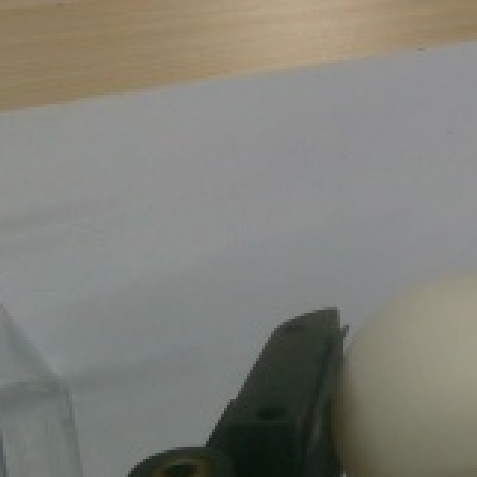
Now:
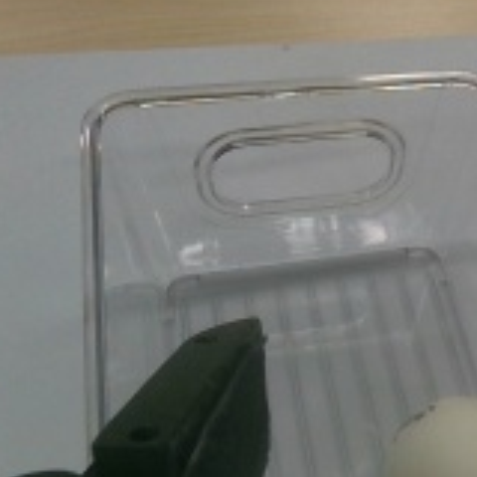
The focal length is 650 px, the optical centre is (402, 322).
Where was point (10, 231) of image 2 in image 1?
out of view
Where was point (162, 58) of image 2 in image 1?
out of view
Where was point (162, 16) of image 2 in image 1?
out of view
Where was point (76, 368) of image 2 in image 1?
out of view
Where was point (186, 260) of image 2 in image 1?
out of view
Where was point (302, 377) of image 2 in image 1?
out of view
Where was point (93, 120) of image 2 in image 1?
out of view
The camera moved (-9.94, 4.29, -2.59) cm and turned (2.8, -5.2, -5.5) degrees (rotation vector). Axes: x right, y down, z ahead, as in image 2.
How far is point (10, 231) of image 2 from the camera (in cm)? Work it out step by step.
Match in image 1: out of view, so can't triangulate
Depth by eye ~ 21.3 cm
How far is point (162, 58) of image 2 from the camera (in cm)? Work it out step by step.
Match in image 1: out of view, so can't triangulate
Depth by eye ~ 25.8 cm
